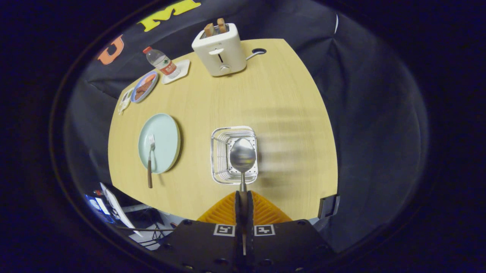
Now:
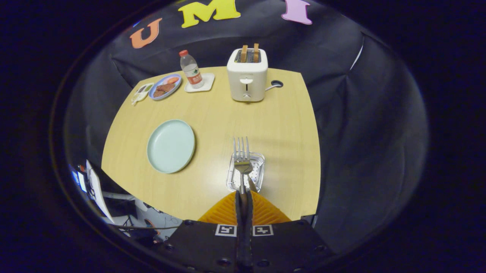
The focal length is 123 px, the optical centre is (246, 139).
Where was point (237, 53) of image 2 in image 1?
[203, 32]
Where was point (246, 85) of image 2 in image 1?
[219, 57]
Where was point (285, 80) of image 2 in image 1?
[268, 47]
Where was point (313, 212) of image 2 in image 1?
[334, 192]
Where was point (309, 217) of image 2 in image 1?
[330, 199]
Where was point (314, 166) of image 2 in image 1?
[325, 134]
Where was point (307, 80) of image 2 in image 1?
[293, 45]
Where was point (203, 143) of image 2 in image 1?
[189, 130]
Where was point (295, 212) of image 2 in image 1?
[312, 193]
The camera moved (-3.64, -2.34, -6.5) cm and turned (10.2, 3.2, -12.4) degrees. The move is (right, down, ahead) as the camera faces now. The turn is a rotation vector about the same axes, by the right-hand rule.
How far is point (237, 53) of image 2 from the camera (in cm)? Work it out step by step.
In image 1: (203, 32)
Lens distortion: too large to triangulate
Depth ≈ 34.5 cm
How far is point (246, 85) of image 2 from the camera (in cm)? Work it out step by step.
In image 1: (219, 57)
Lens distortion: too large to triangulate
Depth ≈ 34.9 cm
